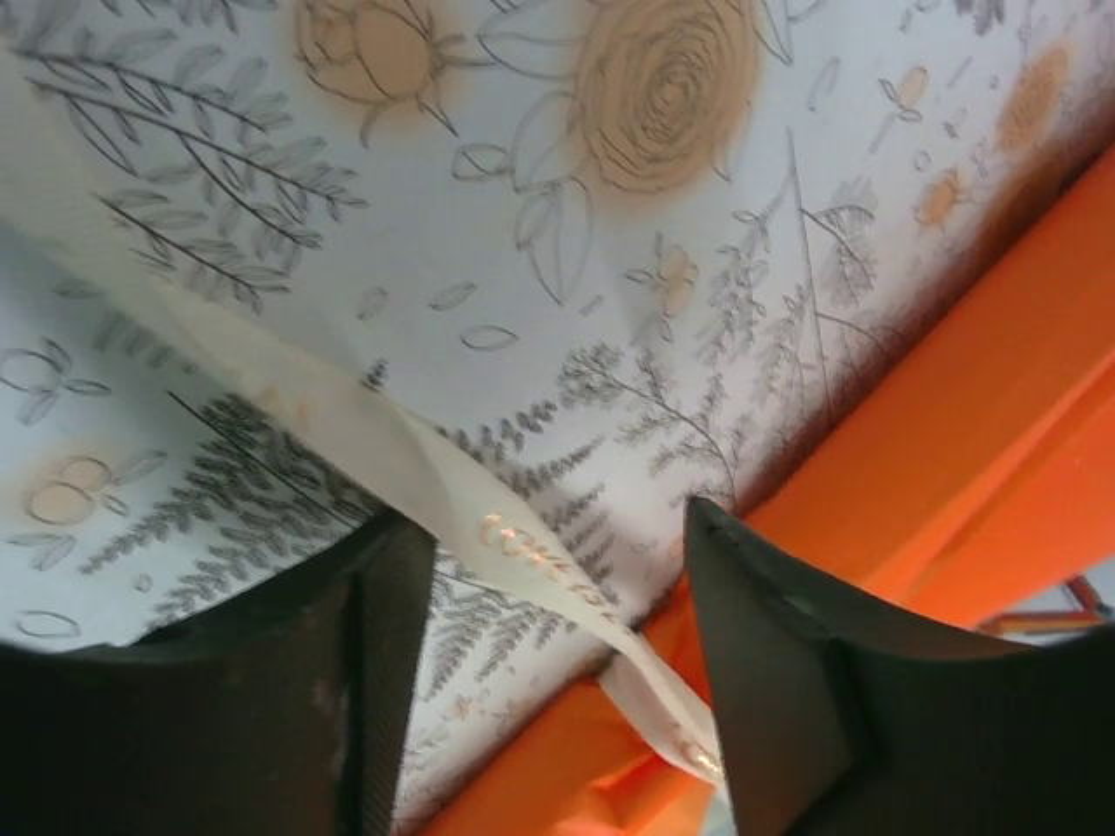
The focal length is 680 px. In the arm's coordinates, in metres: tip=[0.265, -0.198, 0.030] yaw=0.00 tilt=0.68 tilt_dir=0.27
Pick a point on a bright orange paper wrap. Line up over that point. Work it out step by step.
Bright orange paper wrap: at (962, 492)
Spot straight below the gripper: (511, 462)
Gap right in the picture ≈ 0.118 m
Gap up in the picture ≈ -0.038 m
Picture right, in the arm's axes = (cos(yaw), sin(yaw)) = (cos(0.00), sin(0.00)) = (1.000, 0.000)
Picture up, in the arm's axes = (-sin(yaw), cos(yaw)) = (0.000, 1.000)
Move = gap right × picture right + gap up × picture up = 0.118 × (1.000, 0.000) + (-0.038) × (0.000, 1.000) = (0.118, -0.038) m
New position = tip + move = (0.265, -0.198) + (0.118, -0.038) = (0.383, -0.236) m
Distance to move = √(0.118² + (-0.038)²) = 0.124 m
Already lined up (within 0.02 m)? 0.124 ≥ 0.02, so no
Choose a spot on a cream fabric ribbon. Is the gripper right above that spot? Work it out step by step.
Cream fabric ribbon: at (377, 443)
Spot straight below the gripper: (511, 462)
Gap right in the picture ≈ -0.030 m
Gap up in the picture ≈ 0.022 m
Picture right, in the arm's axes = (cos(yaw), sin(yaw)) = (cos(0.00), sin(0.00)) = (1.000, 0.000)
Picture up, in the arm's axes = (-sin(yaw), cos(yaw)) = (0.000, 1.000)
Move = gap right × picture right + gap up × picture up = -0.030 × (1.000, 0.000) + 0.022 × (0.000, 1.000) = (-0.030, 0.022) m
New position = tip + move = (0.265, -0.198) + (-0.030, 0.022) = (0.235, -0.176) m
Distance to move = √((-0.030)² + 0.022²) = 0.037 m
Lined up (within 0.02 m)? 0.037 ≥ 0.02, so no
